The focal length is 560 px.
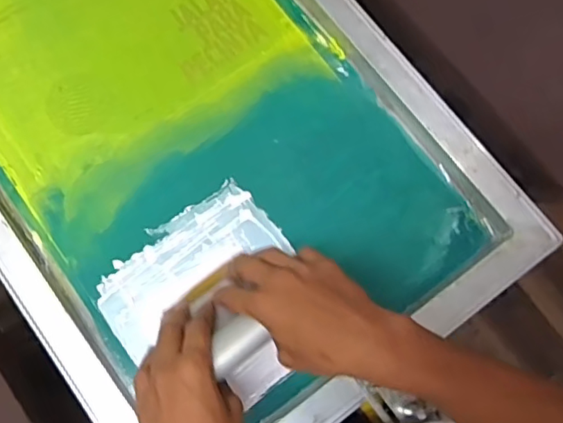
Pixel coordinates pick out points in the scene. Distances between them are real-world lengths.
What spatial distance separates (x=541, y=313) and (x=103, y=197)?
1293 millimetres

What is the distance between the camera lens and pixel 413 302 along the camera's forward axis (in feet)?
1.85

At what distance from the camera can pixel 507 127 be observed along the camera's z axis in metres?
0.64

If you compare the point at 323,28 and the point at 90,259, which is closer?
the point at 90,259

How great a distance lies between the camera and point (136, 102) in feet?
1.94

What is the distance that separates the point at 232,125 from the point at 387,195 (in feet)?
0.59

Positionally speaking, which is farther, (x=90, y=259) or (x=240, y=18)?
(x=240, y=18)

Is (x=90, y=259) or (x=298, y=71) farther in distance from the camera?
(x=298, y=71)

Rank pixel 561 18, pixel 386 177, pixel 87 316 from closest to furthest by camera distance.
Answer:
pixel 87 316 → pixel 386 177 → pixel 561 18

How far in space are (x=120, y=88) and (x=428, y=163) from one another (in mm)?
341

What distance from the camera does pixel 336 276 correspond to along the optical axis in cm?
42.2

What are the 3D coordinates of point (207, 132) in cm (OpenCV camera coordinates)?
(-8.2, -8.4, 59.0)

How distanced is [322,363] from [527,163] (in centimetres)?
39.0

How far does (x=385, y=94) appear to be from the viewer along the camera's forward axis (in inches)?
24.23

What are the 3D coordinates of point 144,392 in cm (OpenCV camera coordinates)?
(-10.5, 13.6, 40.7)

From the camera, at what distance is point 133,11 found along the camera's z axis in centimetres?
62.0

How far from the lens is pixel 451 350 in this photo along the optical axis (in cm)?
39.0

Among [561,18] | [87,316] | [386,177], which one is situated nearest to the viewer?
[87,316]

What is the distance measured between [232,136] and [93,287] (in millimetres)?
214

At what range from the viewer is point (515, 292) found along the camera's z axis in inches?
58.34

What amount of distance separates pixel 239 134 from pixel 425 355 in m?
0.31

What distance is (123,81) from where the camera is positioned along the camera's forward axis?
0.59 meters

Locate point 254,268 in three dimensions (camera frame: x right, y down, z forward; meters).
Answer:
(-0.024, 0.046, 0.448)
